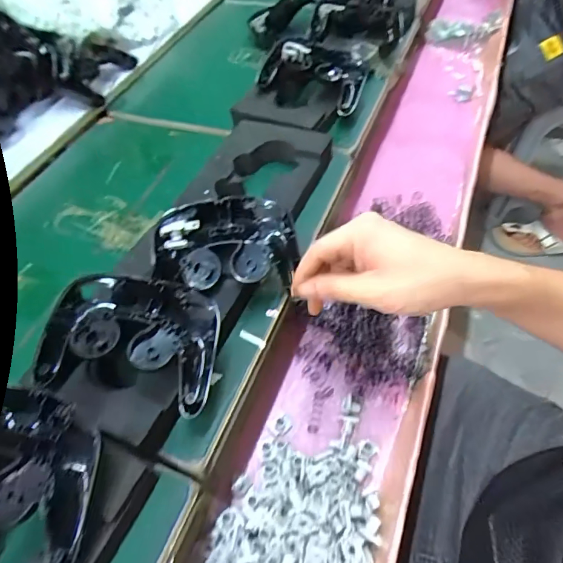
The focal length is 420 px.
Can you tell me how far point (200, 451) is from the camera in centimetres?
33.3

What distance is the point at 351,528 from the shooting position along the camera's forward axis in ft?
1.14

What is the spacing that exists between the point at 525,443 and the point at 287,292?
304 mm

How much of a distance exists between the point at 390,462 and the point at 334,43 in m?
0.57

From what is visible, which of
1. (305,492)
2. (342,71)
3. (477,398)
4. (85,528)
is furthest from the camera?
(342,71)

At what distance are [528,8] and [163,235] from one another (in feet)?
3.80

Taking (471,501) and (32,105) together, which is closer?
(471,501)

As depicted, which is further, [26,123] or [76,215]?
[26,123]

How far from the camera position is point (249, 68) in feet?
2.31

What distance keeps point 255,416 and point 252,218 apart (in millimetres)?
228

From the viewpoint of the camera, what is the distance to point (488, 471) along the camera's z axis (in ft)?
1.45

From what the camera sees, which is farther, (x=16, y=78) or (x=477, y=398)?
(x=16, y=78)

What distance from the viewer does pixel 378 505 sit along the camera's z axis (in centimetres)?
37.4

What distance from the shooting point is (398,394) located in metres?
0.44

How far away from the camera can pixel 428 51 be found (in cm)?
85.3

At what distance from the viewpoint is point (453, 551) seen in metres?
0.41

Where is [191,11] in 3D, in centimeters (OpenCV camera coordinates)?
(-20.9, -62.8, 97.9)

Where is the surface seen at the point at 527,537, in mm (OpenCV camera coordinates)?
(203, 212, 348)

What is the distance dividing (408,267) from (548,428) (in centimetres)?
29.5

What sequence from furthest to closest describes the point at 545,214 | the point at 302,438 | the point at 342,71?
the point at 545,214, the point at 342,71, the point at 302,438

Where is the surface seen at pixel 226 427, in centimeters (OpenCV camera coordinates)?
(-4.5, 12.1, 35.0)

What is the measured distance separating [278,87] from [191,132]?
13.8 centimetres

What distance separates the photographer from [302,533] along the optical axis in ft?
1.12
